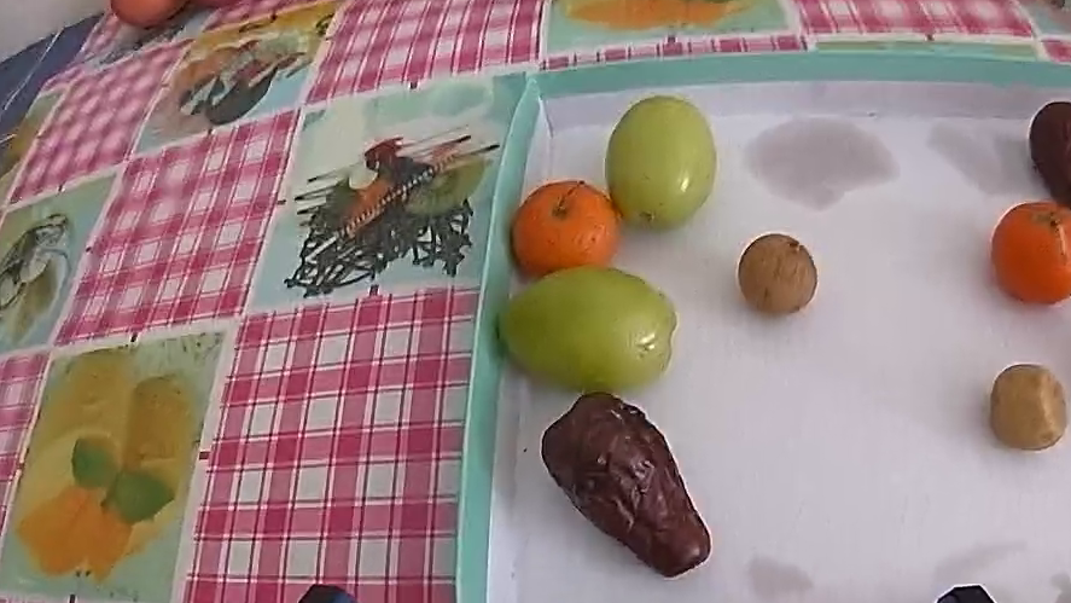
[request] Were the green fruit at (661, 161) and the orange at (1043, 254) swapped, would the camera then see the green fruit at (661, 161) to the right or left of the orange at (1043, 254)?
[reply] right
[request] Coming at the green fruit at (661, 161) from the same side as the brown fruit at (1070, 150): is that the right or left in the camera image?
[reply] right
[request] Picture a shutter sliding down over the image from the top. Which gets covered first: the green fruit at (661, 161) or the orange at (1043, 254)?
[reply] the green fruit
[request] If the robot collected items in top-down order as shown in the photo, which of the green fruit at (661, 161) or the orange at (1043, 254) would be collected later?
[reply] the orange
